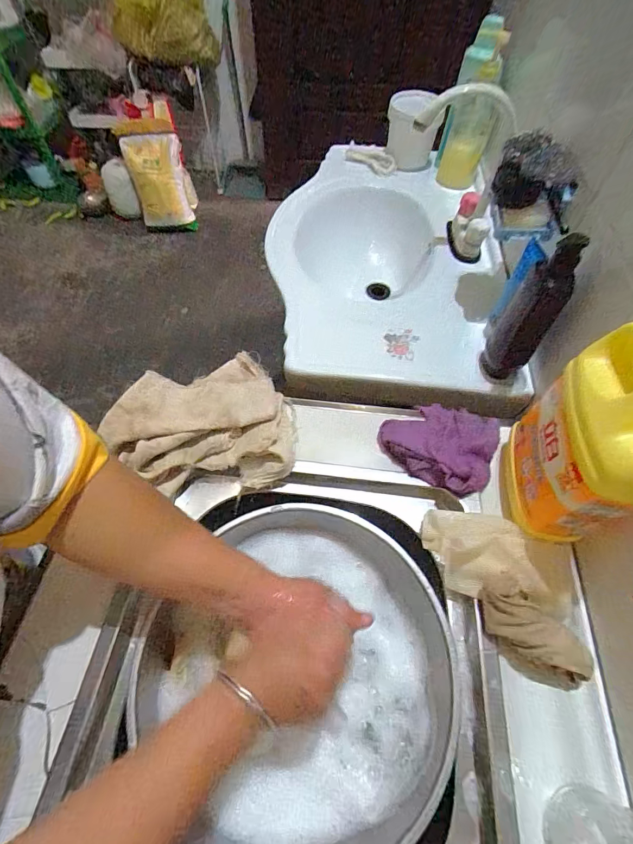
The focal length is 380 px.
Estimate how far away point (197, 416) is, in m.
0.456
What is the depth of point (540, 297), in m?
0.482
